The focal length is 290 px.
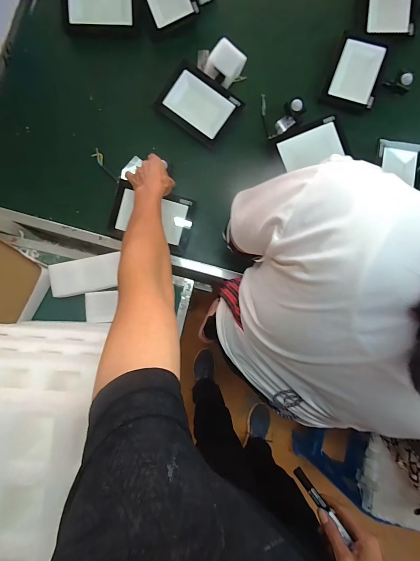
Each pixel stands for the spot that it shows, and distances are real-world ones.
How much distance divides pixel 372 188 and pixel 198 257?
47.1 centimetres

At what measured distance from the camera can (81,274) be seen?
61.3 centimetres

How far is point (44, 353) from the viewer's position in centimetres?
42.1

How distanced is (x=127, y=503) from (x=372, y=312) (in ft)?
0.830

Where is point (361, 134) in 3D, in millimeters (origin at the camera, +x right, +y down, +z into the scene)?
(368, -353, 705)

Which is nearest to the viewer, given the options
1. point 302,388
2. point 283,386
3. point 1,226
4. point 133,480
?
point 133,480

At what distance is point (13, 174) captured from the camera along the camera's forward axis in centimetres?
71.2

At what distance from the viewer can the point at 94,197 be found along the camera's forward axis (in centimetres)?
70.4

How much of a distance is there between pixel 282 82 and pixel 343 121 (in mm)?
182

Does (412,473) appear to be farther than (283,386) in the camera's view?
Yes

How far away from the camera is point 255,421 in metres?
1.373

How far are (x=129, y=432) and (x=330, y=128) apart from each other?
0.763m

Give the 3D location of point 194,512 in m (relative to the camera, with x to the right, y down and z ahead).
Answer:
(-0.010, 0.145, 0.182)

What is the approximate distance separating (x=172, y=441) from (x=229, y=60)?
0.769 metres

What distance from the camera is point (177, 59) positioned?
72.9 cm

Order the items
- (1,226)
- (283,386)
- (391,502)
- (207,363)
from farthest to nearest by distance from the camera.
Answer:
1. (207,363)
2. (391,502)
3. (1,226)
4. (283,386)

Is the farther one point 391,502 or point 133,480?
point 391,502

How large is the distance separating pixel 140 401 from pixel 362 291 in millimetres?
220

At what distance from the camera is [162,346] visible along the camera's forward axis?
0.281 metres

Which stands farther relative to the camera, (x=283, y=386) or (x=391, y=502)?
(x=391, y=502)

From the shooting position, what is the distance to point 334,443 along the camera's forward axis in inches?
44.67

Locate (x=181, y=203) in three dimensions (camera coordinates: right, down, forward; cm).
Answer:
(-6.6, -17.6, 66.8)

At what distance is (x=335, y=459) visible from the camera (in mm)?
1120
